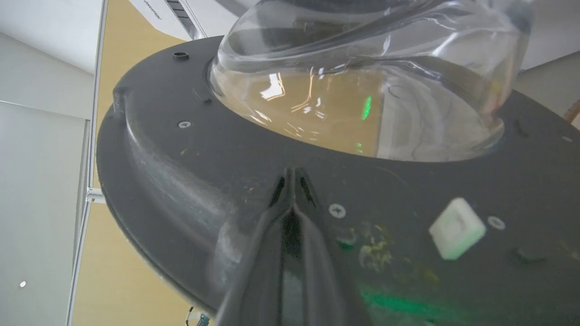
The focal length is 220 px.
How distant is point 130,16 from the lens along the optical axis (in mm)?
995

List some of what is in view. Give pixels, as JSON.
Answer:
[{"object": "door", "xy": [204, 181]}]

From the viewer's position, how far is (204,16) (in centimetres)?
40.3
